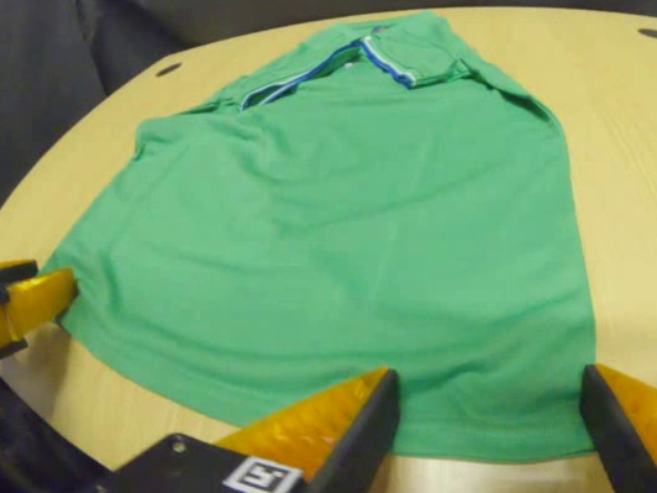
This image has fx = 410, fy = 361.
**Question:** What depth would a depth sensor at the camera report for the point at (x=247, y=62)? A rough figure will do.
**Answer:** Maybe 54 centimeters.

**Question:** Distance from camera: which is greater, the point at (x=610, y=172) or the point at (x=211, y=119)?
**Answer:** The point at (x=211, y=119) is the farther one.

**Question:** how far away is the collar near (x=351, y=57) from the camera in this shot
A rough figure will do.
**Answer:** It's 41 centimeters away.

**Question:** Can you tell how far the point at (x=168, y=323) is from the camera? A rough figure will do.
**Answer:** I'd say 22 centimeters.

**Question:** Checking: how far is the point at (x=610, y=172) from the collar near (x=351, y=57)? A rough figure will do.
**Answer:** Close to 33 centimeters.

**Question:** From where the camera stands, is the point at (x=362, y=435) or the point at (x=450, y=126) closer?
**Answer:** Should be the point at (x=362, y=435).

**Question:** depth of the point at (x=192, y=223)
A rough figure will do.
**Answer:** About 28 centimeters from the camera.

**Question:** Distance between the point at (x=247, y=62) and the point at (x=211, y=119) please
A rough figure will do.
**Answer:** That's roughly 22 centimeters.

